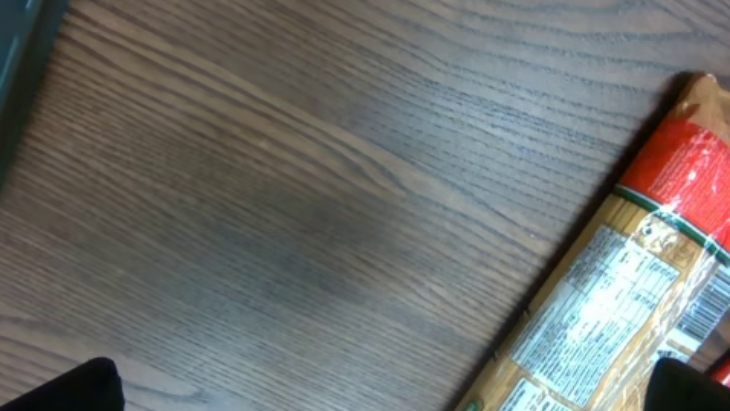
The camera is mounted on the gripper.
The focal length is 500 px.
What's the distance to the surface at (290,222) from the camera position? Use centimetres. Answer: 25.5
please estimate depth for the surface at (184,358)
Use centimetres. Answer: 26.9
From the camera, how far is the surface at (135,58)? Use centimetres. Answer: 24.0
Which of the surface at (89,208) or the surface at (5,37) is the shorter distance from the camera? Answer: surface at (5,37)
Say the depth of the surface at (709,121). Use centimetres. Answer: 22.0
Say the depth of the surface at (277,11). Use centimetres. Answer: 23.6
